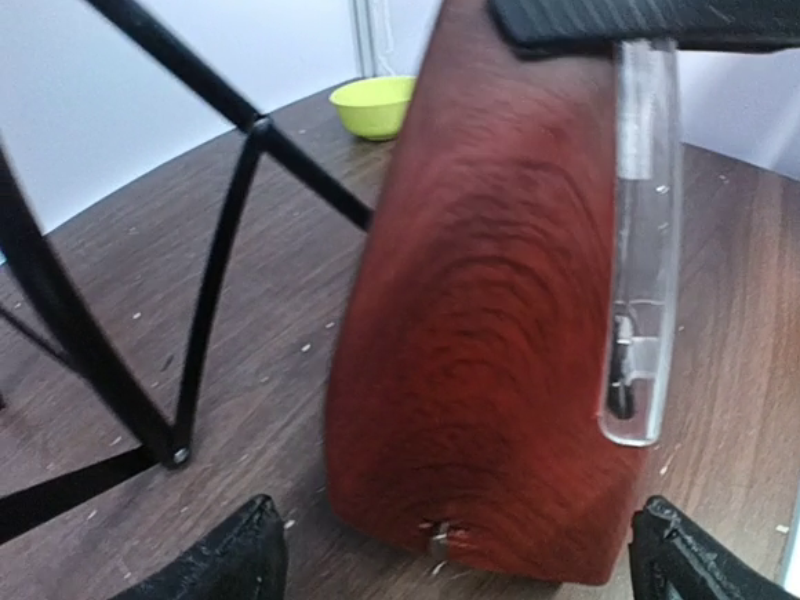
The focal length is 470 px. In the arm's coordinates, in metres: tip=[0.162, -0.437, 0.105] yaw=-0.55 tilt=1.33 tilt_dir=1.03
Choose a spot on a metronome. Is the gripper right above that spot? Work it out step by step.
Metronome: pixel (483, 287)
Spot straight below the gripper: below the image
Offset right in the image ≈ 0.006 m
Offset up in the image ≈ 0.039 m
Image right, in the arm's axes = (cos(yaw), sin(yaw)) = (cos(-0.55), sin(-0.55)) = (0.853, -0.523)
Image up, in the arm's axes = (-sin(yaw), cos(yaw)) = (0.523, 0.853)
Move = offset right * image right + offset up * image up = 0.006 * (0.853, -0.523) + 0.039 * (0.523, 0.853) = (0.026, 0.030) m
Target = tip + move = (0.162, -0.437) + (0.026, 0.030) = (0.188, -0.407) m
Distance to move = sqrt(0.026^2 + 0.030^2) = 0.040 m
Lined up (within 0.02 m)? 0.040 >= 0.02, so no
